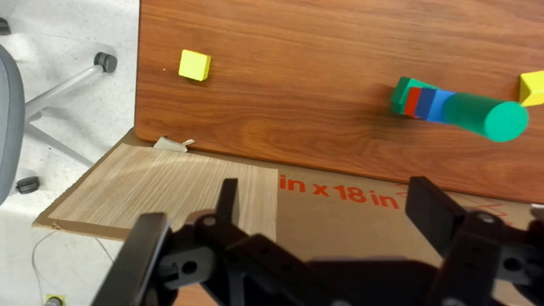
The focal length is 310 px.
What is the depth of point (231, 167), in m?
0.422
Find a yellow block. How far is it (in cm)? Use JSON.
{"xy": [195, 60], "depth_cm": 37.4}
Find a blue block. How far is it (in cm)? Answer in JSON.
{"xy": [443, 94], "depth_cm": 28.0}
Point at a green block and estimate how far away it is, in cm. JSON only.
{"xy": [406, 82], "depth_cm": 34.4}
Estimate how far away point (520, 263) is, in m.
0.112
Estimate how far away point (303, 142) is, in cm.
42.4
